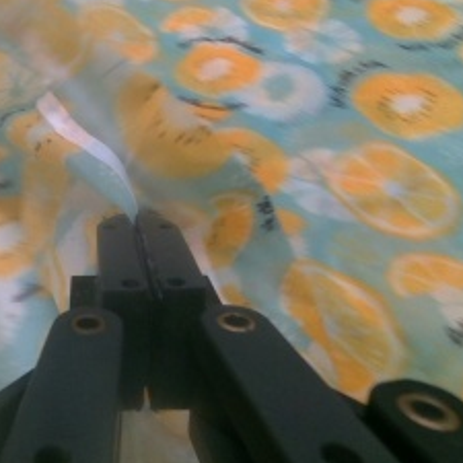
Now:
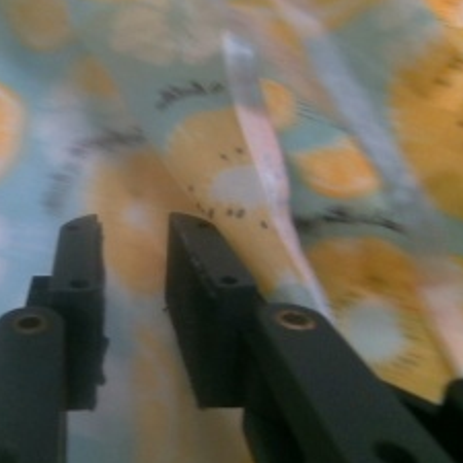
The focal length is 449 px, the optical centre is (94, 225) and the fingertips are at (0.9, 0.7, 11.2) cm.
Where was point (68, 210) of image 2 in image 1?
out of view
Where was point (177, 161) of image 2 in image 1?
[29, 198]
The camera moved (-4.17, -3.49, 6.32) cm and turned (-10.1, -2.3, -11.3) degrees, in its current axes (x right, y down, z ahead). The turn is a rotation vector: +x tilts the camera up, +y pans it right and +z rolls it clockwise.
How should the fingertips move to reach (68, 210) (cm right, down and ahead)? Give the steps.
Match in image 1: out of view, so can't triangulate
Estimated depth ≈ 11.5 cm
Right of the camera = (x − centre x) × depth / focal length = (68 − 94) × 11.5 / 449 = -0.7 cm
Down from the camera = (y − centre y) × depth / focal length = (210 − 225) × 11.5 / 449 = -0.4 cm
From the fingertips = (right, down, depth) − fingertips = (-0.7, -0.4, 11.5) − (0.9, 0.7, 11.2) = (-1.6, -1.1, 0.3) cm
Is that point where the fingertips would close? maybe
